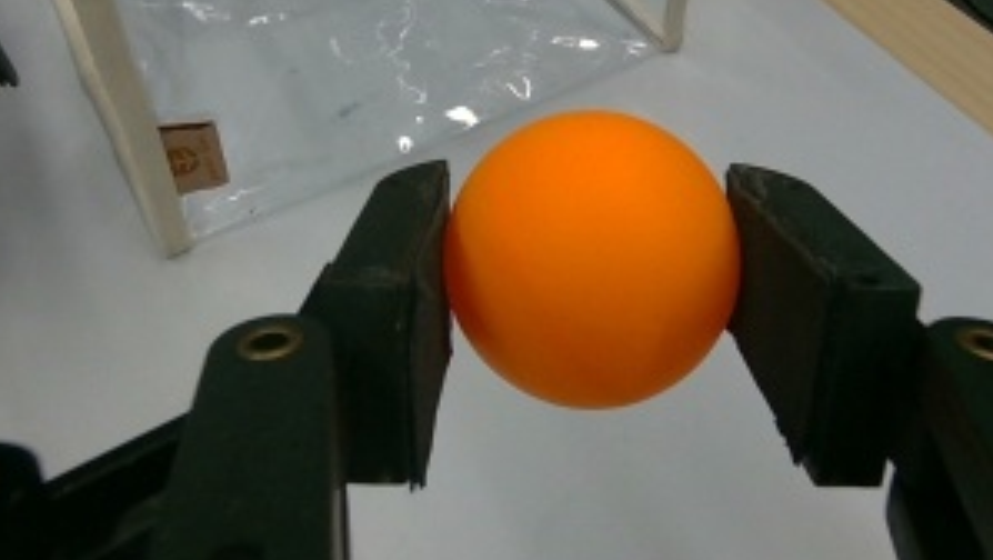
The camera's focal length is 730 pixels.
Before I do anything, I need to know how wide the small tan label is. [metres] Leave out the unit. 0.018
Tell me the distance between the camera and the small tan label. [metres] Leave out the unit. 0.244
